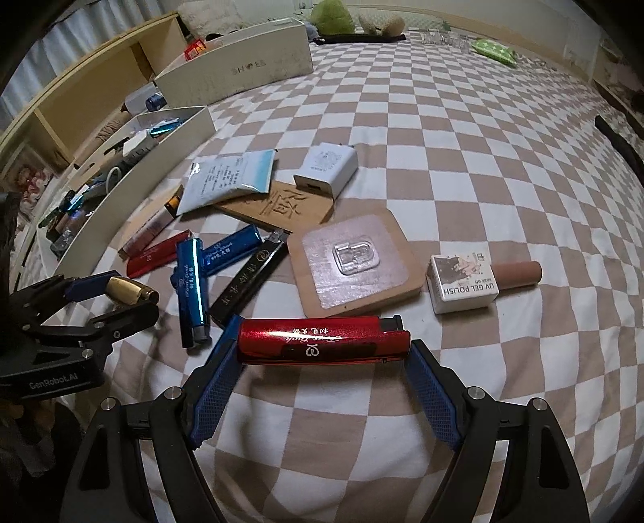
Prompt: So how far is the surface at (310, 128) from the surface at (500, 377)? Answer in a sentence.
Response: Measured in 3D, the distance from the surface at (310, 128) to the surface at (500, 377) is 282 millimeters.

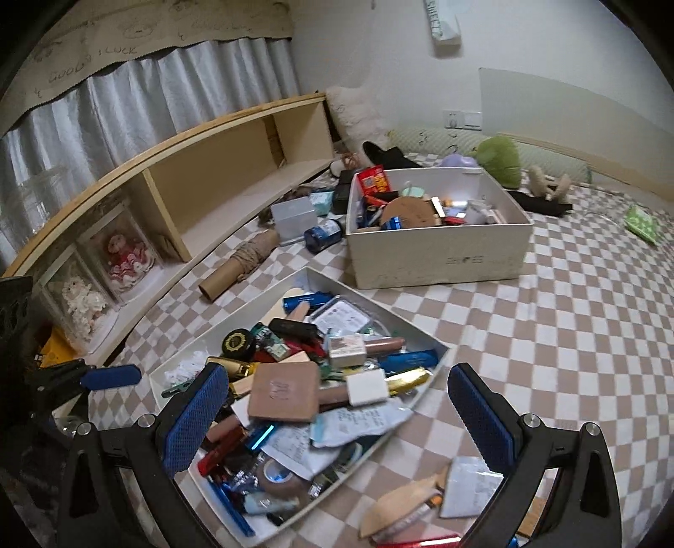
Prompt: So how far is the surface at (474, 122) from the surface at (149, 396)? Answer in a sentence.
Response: Measured in 3D, the distance from the surface at (474, 122) to the surface at (149, 396) is 1287 millimeters.

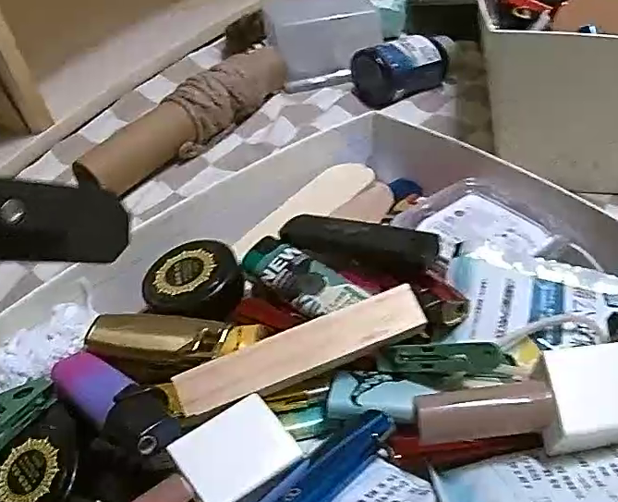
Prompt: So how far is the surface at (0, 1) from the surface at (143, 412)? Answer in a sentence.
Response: Measured in 3D, the distance from the surface at (0, 1) to the surface at (143, 412) is 654 millimeters.

